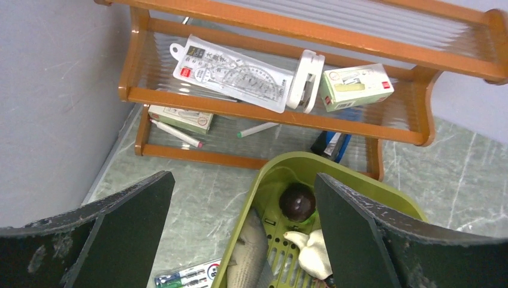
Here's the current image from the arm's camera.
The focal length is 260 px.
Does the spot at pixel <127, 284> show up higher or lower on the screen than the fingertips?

lower

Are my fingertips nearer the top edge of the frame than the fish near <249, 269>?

yes

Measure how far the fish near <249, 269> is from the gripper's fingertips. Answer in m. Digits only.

0.317

